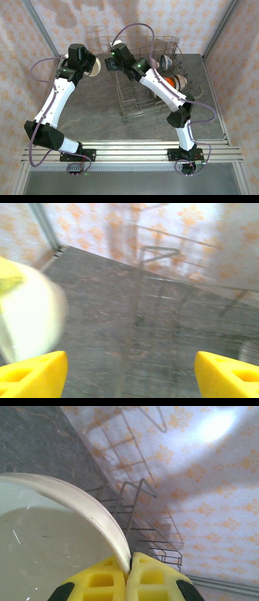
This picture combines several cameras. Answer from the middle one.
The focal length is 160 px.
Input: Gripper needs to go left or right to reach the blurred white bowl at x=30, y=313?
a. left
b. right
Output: a. left
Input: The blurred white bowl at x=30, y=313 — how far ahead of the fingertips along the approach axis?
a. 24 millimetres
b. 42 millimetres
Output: b. 42 millimetres
